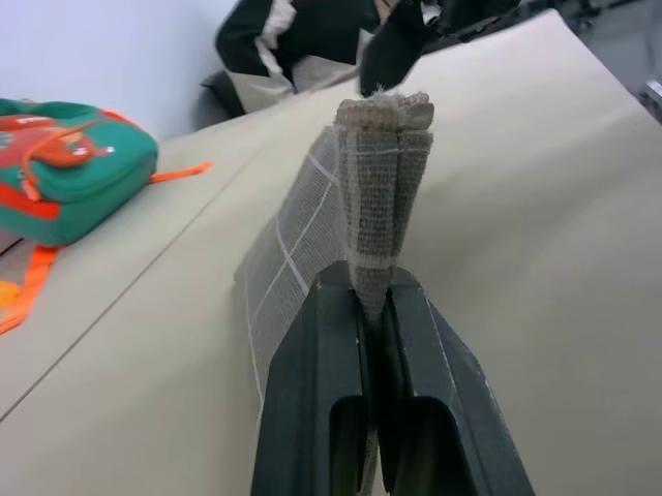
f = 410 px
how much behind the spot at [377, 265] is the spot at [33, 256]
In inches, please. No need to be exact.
About 17 inches further away.
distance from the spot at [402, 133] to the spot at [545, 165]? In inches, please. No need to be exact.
My estimate is 10 inches.
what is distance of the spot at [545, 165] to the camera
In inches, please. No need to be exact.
Maybe 11 inches.
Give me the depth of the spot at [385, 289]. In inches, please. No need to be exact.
Its depth is about 3 inches.
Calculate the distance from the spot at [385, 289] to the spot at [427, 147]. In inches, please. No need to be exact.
Just about 1 inch.
